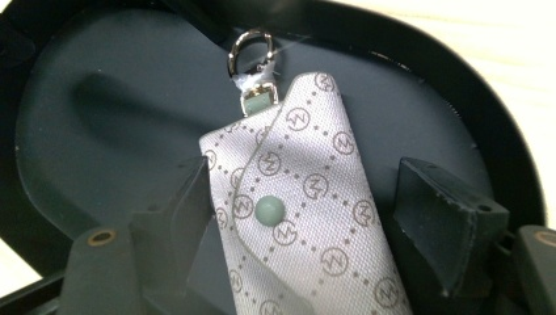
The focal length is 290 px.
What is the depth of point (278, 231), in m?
0.096
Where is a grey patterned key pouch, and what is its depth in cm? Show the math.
Pixel: (311, 265)
Edges: (221, 238), (368, 189)
Size in pixels = sqrt((368 - 221)^2 + (238 - 189)^2) = 155 px
Actual size ≈ 5.2 cm
Distance from the camera = focal length * actual size / size in pixels = 290 * 5.2 / 155 = 9.7 cm
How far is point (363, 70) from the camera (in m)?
0.119
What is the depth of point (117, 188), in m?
0.161
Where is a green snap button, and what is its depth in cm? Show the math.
Pixel: (269, 208)
Edges: (269, 196), (269, 226)
Size in pixels = 226 - 196 = 30 px
Actual size ≈ 1.0 cm
Distance from the camera = focal length * actual size / size in pixels = 290 * 1.0 / 30 = 9.7 cm
